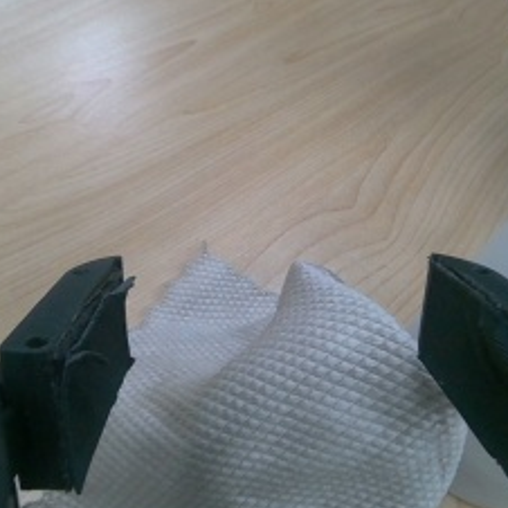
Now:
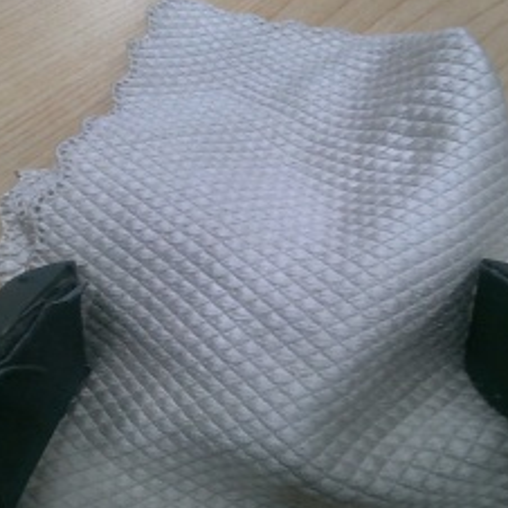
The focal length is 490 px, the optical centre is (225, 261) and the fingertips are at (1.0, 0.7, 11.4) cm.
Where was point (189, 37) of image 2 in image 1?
[206, 285]
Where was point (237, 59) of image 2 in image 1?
[229, 307]
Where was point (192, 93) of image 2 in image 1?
[193, 322]
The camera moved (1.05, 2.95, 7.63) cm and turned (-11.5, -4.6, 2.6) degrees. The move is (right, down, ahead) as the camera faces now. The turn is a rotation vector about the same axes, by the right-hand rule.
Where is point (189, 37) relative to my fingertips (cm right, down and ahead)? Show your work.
Match in image 1: (206, 285)
Lens distortion: small
With the camera's turn undone = (206, 285) rotated by (11.5, 4.6, -2.6) degrees = (244, 186)
Parallax in y = 186 - 37 = 149 px
Pixels from centre = 186 - 261 = -75 px
Depth = (focal length × move down - pixels from centre × move ahead) / parallax = (490 × 2.95 - (-75) × 7.63) / 149 = (1445.5 - (-572.25)) / 149 = 2017.75 / 149 = 13.5 cm
Right of the camera = (x - centre x) × depth / focal length = (189 - 225) × 13.5 / 490 = -1.0 cm
Down from the camera = (y - centre y) × depth / focal length = (37 - 261) × 13.5 / 490 = -6.2 cm
Offset = (right, down, depth) - fingertips = (-1.0, -6.2, 13.5) - (1.0, 0.7, 11.4) = (-2.0, -6.9, 2.1) cm
Would the fingertips close on that exact spot? no
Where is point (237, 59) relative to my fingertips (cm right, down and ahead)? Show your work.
Match in image 1: (229, 307)
Lens distortion: small
With the camera's turn undone = (229, 307) rotated by (11.5, 4.6, -2.6) degrees = (268, 207)
Parallax in y = 207 - 59 = 148 px
Pixels from centre = 207 - 261 = -54 px
Depth = (focal length × move down - pixels from centre × move ahead) / parallax = (490 × 2.95 - (-54) × 7.63) / 148 = (1445.5 - (-412.02)) / 148 = 1857.52 / 148 = 12.6 cm
Right of the camera = (x - centre x) × depth / focal length = (237 - 225) × 12.6 / 490 = 0.3 cm
Down from the camera = (y - centre y) × depth / focal length = (59 - 261) × 12.6 / 490 = -5.2 cm
Offset = (right, down, depth) - fingertips = (0.3, -5.2, 12.6) - (1.0, 0.7, 11.4) = (-0.7, -5.9, 1.2) cm
Would the fingertips close on that exact spot? no
